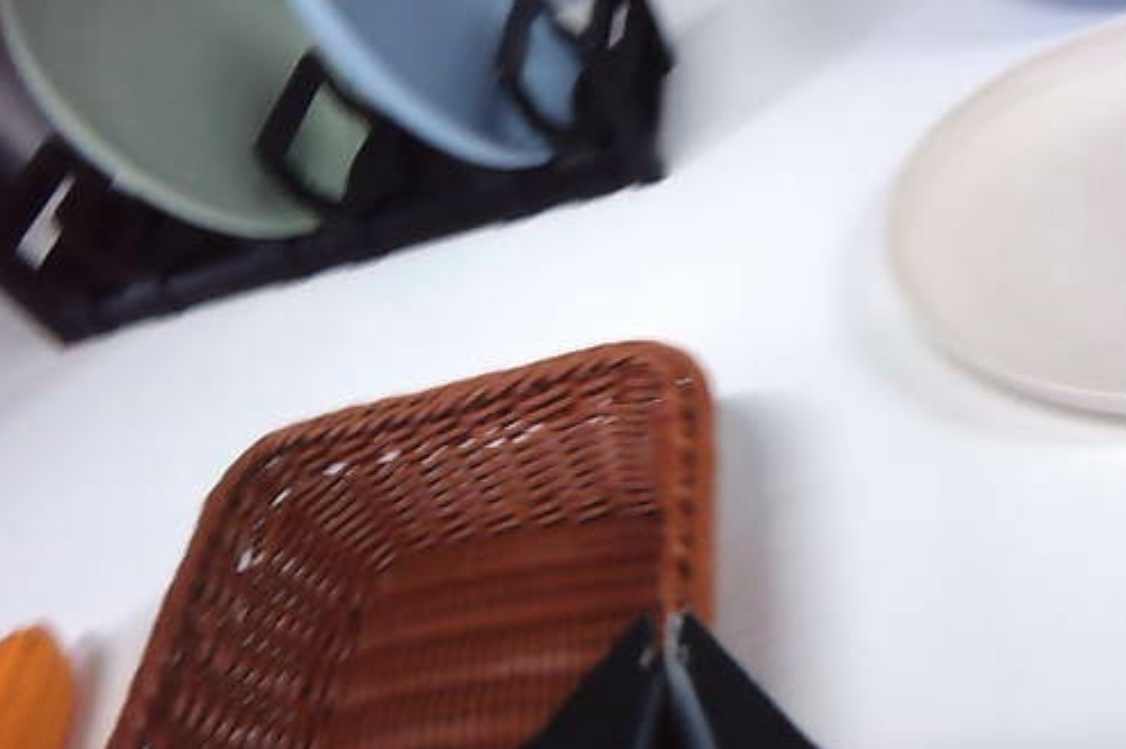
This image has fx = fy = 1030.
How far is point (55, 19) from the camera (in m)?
0.49
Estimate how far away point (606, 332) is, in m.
0.46
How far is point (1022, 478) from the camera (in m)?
0.33
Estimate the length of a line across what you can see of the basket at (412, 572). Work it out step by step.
Physical span ≈ 18.4 cm
Opposite edges: (132, 682), (709, 539)
Span in pixels = sqrt((709 - 132)^2 + (682 - 539)^2) = 594 px
